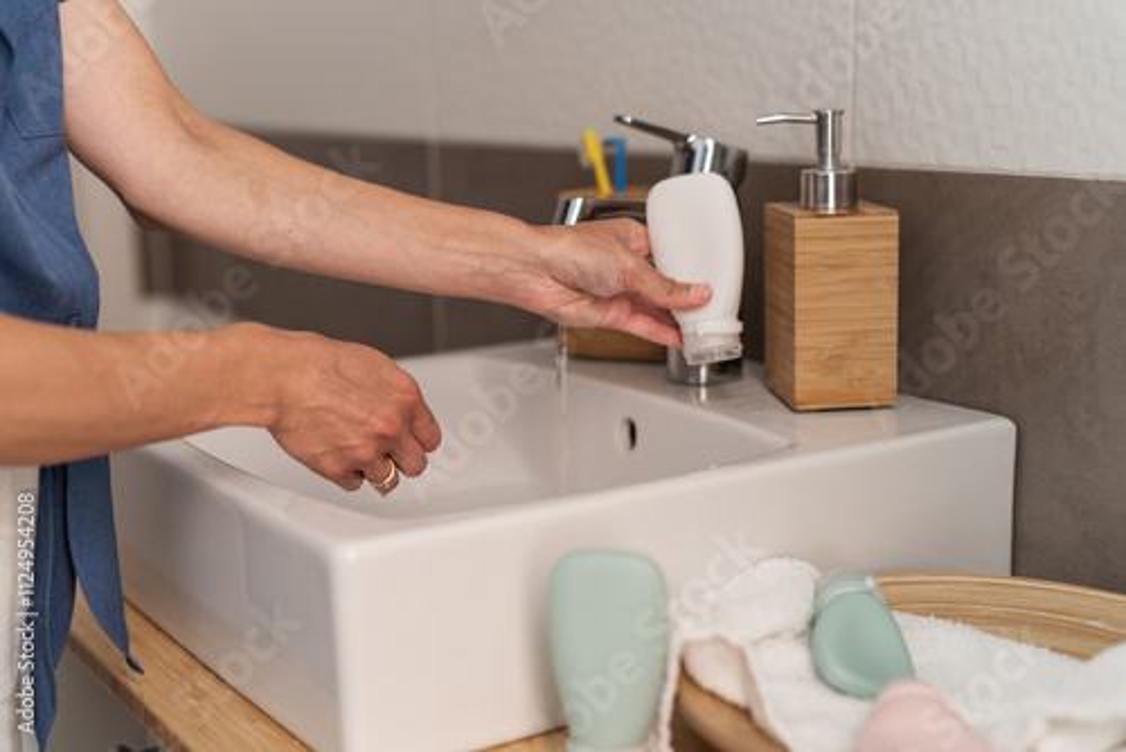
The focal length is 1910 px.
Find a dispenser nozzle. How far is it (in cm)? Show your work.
Location: (829, 169)
Edge pixels: (807, 113), (841, 212)
Span in pixels = √((841 - 807)² + (212 - 113)²) = 105 px
Actual span ≈ 6.7 cm
Depth = focal length · actual span / span in pixels = 1910 · 6.7 / 105 = 121.9 cm
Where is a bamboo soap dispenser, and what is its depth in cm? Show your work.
Location: (829, 287)
Edge pixels: (823, 111), (836, 406)
Span in pixels = √((836 - 823)² + (406 - 111)²) = 295 px
Actual span ≈ 18.8 cm
Depth = focal length · actual span / span in pixels = 1910 · 18.8 / 295 = 121.7 cm
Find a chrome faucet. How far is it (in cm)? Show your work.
Location: (633, 208)
Edge pixels: (651, 124), (690, 383)
Span in pixels = √((690 - 651)² + (383 - 124)²) = 262 px
Actual span ≈ 17.9 cm
Depth = focal length · actual span / span in pixels = 1910 · 17.9 / 262 = 130.5 cm
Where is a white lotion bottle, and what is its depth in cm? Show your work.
Location: (701, 257)
Edge pixels: (685, 176), (719, 359)
Span in pixels = √((719 - 685)² + (359 - 176)²) = 186 px
Actual span ≈ 11.6 cm
Depth = focal length · actual span / span in pixels = 1910 · 11.6 / 186 = 119.1 cm
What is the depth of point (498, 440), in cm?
141.9
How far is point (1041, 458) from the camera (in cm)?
119.5
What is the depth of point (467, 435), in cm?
142.7
